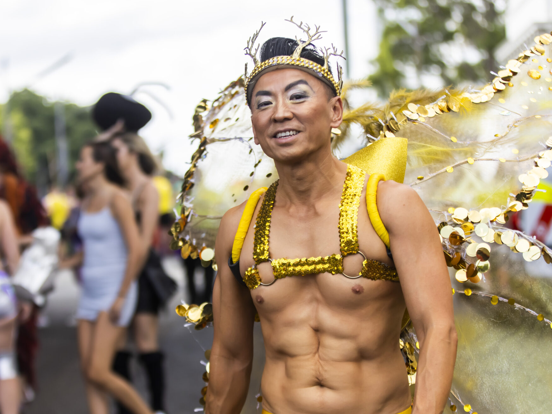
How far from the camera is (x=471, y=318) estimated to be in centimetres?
260

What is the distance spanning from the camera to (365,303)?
2247 mm

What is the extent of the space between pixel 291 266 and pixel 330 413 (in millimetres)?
430

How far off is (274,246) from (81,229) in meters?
3.22

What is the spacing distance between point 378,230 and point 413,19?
89.5ft

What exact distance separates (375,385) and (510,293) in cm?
58

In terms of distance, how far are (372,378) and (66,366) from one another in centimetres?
694

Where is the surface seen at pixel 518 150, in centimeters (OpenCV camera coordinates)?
(76, -18, 256)

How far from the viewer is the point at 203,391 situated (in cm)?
278

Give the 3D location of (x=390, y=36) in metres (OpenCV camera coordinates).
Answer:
(4.17, -6.23, 29.76)

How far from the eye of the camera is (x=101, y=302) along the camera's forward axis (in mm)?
5167

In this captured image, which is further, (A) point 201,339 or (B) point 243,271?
(A) point 201,339

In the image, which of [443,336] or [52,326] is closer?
[443,336]

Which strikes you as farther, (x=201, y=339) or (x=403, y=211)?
(x=201, y=339)

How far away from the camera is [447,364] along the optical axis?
2100mm

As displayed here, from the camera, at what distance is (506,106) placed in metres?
2.59

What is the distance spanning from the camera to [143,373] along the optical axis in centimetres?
809

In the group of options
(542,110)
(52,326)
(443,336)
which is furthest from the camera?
(52,326)

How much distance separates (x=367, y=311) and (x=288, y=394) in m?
0.35

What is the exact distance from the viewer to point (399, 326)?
92.9 inches

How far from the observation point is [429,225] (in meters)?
2.20

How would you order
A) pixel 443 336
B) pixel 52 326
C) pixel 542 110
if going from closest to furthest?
pixel 443 336 → pixel 542 110 → pixel 52 326

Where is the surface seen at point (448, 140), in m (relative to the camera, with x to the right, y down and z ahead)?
(0.56, -0.22, 2.65)
